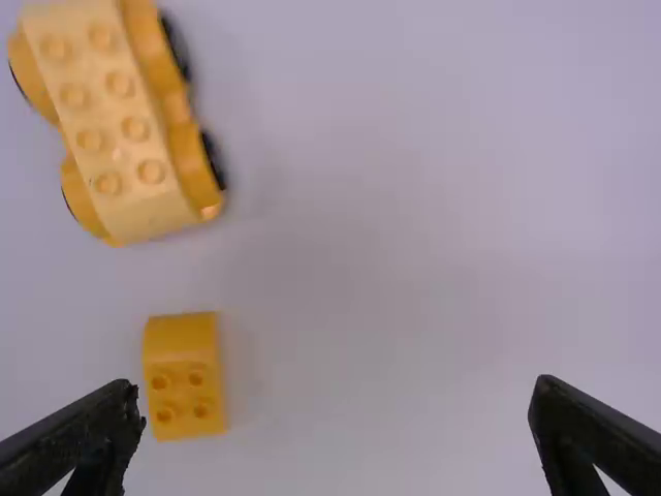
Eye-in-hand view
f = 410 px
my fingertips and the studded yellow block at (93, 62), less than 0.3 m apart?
Yes
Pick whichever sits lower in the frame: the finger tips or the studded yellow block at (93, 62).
The finger tips are lower in the frame.
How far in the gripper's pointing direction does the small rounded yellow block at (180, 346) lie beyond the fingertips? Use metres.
About 0.063 m, forward only.
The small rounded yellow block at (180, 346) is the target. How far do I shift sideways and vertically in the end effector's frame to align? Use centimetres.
Shift 6.4 cm to the left and 3.6 cm down.
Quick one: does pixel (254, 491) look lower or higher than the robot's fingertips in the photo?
In the photo, pixel (254, 491) appears lower than the robot's fingertips.
